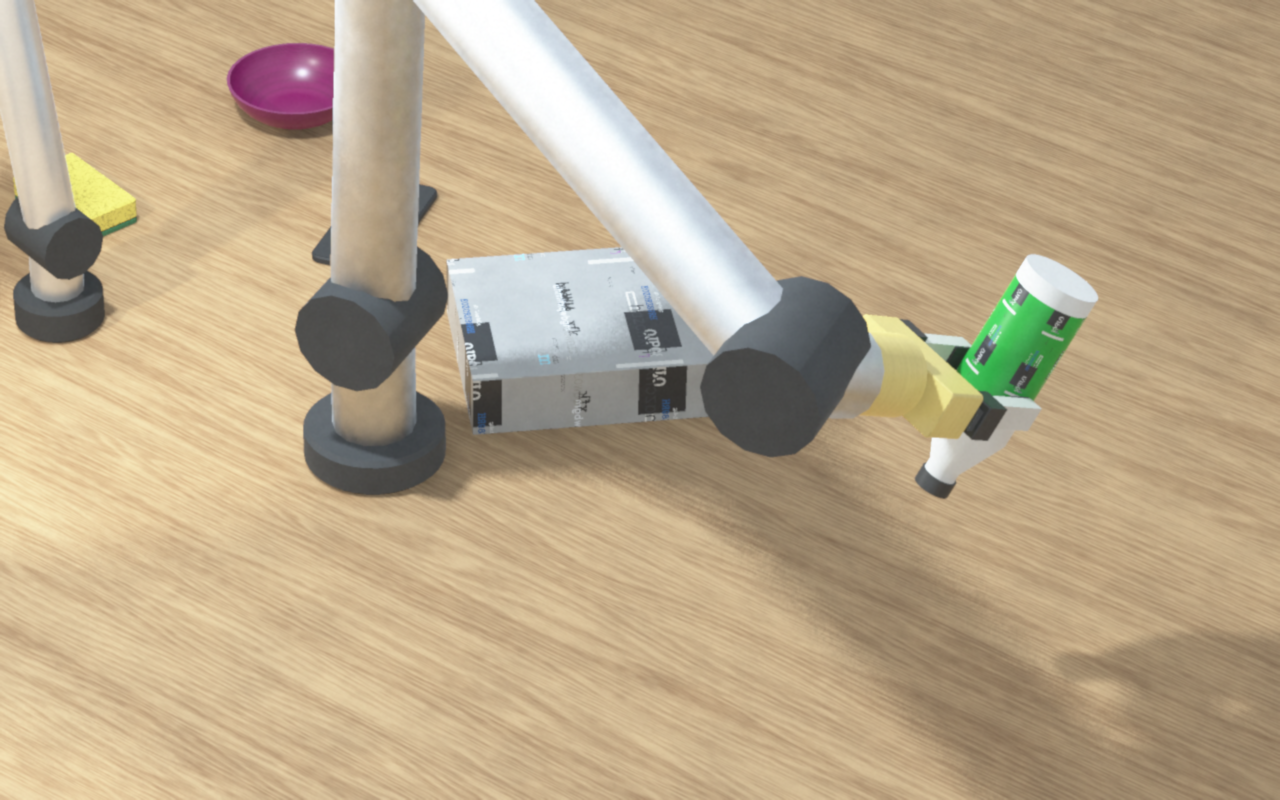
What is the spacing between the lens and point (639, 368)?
10.806 feet

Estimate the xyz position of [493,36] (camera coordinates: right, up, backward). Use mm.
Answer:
(-109, 269, -2862)

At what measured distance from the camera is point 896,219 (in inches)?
141.50

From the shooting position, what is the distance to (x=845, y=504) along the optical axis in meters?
3.241

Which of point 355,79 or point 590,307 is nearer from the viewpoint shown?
point 355,79

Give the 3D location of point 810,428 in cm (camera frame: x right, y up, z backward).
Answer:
(12.0, -2.0, -272.4)

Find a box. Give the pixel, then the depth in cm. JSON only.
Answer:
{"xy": [569, 342], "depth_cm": 332.1}

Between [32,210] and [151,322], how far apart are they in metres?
0.163

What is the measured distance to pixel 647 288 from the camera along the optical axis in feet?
11.124

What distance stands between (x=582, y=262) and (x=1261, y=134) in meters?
0.733

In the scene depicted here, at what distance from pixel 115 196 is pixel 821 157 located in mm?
669

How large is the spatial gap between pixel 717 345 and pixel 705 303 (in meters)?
0.031

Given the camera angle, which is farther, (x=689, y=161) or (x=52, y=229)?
(x=689, y=161)

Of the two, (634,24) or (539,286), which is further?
(634,24)

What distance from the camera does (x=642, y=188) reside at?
2797 mm

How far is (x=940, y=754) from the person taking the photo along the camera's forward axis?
9.801ft

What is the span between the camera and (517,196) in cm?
361.0

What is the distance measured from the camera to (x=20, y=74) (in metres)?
3.239
